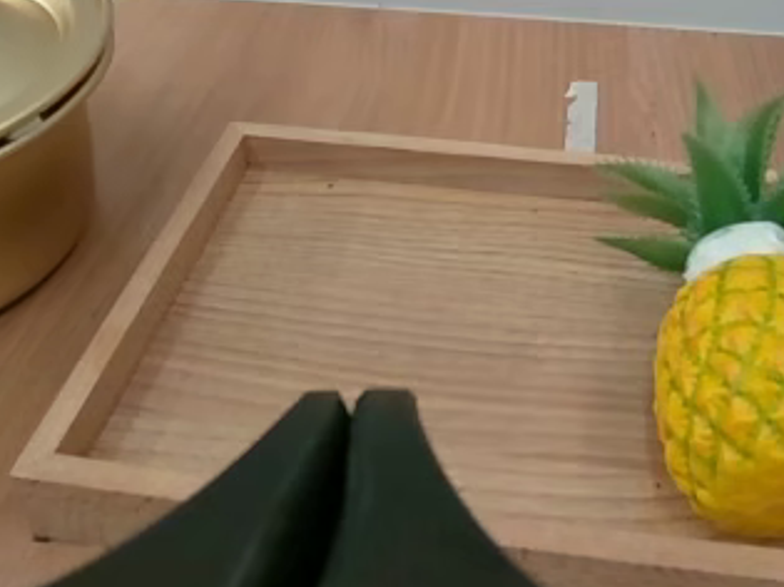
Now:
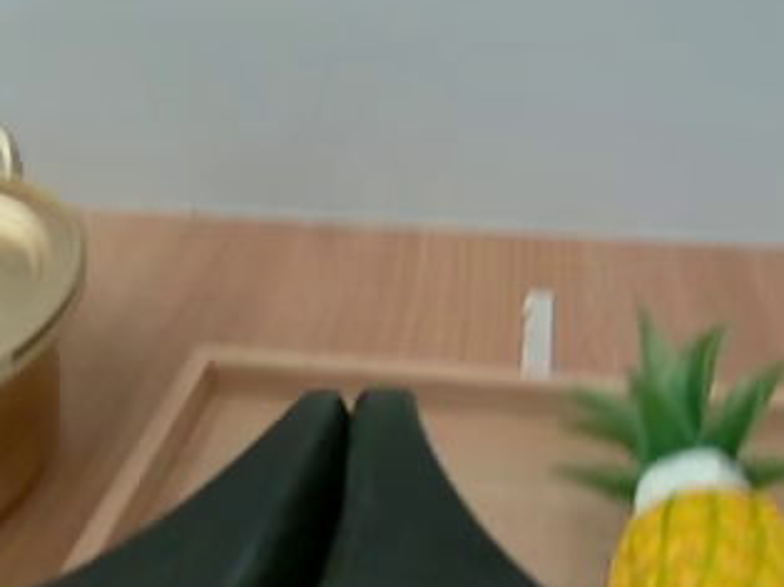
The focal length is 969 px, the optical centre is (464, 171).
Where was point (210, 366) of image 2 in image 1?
[244, 143]
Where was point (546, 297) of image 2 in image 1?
[591, 85]
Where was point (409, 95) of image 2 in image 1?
out of view
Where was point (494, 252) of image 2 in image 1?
[536, 40]
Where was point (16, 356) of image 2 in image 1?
[44, 115]
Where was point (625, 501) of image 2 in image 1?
[675, 272]
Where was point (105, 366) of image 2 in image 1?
[139, 144]
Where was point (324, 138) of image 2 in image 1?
out of view
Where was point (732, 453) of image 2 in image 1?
out of view
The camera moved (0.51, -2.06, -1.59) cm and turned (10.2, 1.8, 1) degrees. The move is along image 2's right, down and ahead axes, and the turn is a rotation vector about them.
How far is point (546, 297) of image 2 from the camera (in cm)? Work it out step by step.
Match in image 1: (591, 85)
Lens distortion: small
With the camera's turn undone = (591, 85) rotated by (-10.2, -1.8, -1) degrees = (560, 256)
Shift in y = 256 − 297 = -41 px
Pixels from centre = 256 − 171 = 85 px
Depth = (focal length × move down − pixels from centre × move ahead) ÷ shift = (969 × (-2.06) − 85 × (-1.59)) ÷ (-41) = (-1996.14 − (-135.15)) ÷ (-41) = -1860.99 ÷ (-41) = 45.4 cm
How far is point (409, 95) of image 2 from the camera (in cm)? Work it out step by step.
Match in image 1: out of view, so can't triangulate
Depth ≈ 47.6 cm
